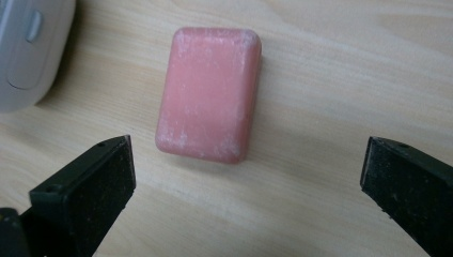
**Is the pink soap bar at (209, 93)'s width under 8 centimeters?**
Yes.

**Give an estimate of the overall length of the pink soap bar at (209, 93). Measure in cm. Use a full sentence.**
The true length of the pink soap bar at (209, 93), not its pixel size, is 7.6 centimeters.

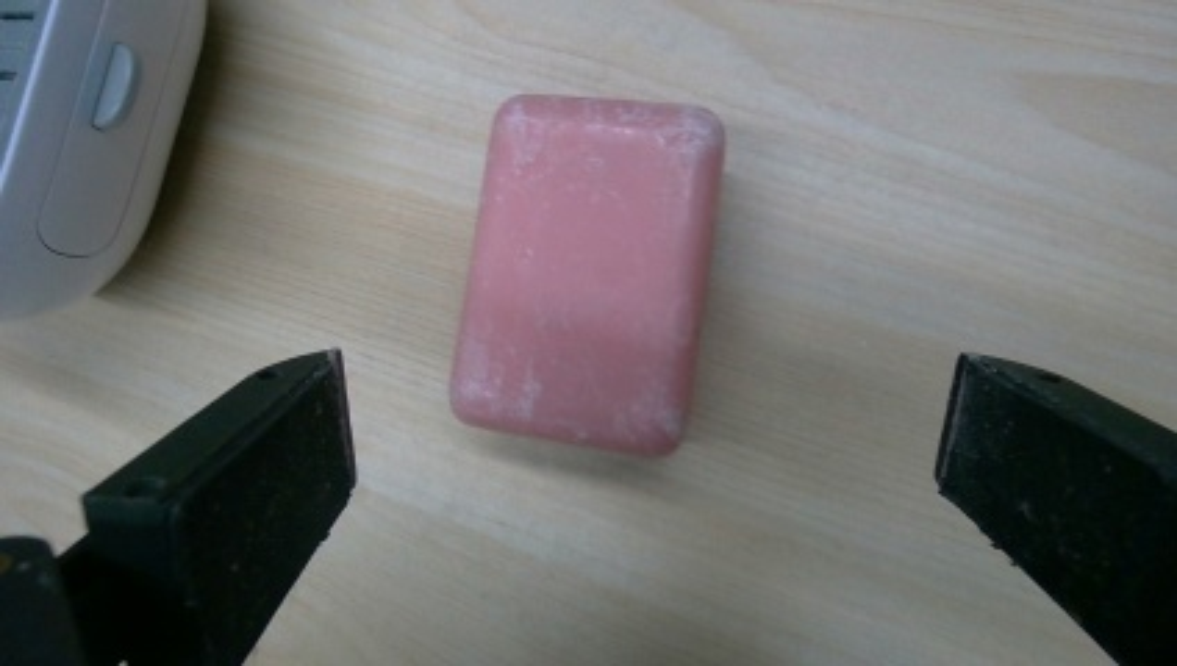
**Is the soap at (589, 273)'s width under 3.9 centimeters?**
No.

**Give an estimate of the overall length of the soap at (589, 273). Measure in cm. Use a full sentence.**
The true length of the soap at (589, 273), not its pixel size, is 7.5 centimeters.

